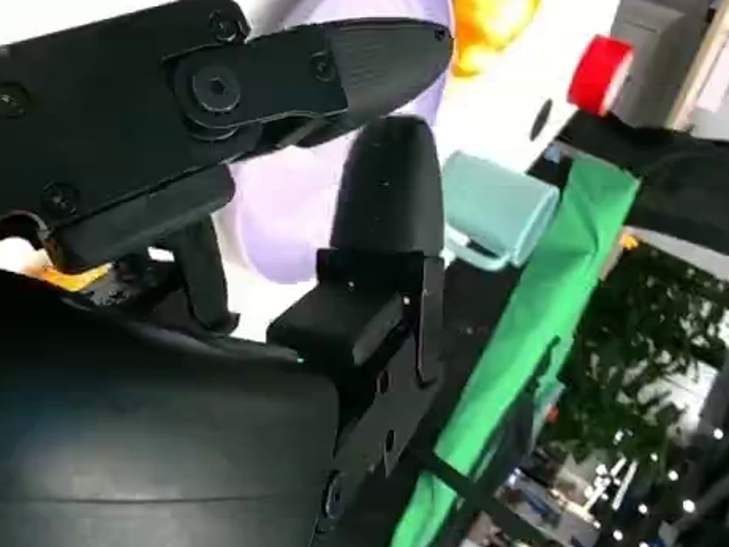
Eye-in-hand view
Prompt: Locate a mug and estimate the distance from the camera (centimetres).
Response: (x=497, y=207), 54.1 cm

Prompt: Point (x=298, y=222) and point (x=426, y=433): distance?
Response: 58.7 cm

Prompt: What's the length of the vector from point (x=498, y=139) to point (x=650, y=316)?
Response: ~403.9 cm

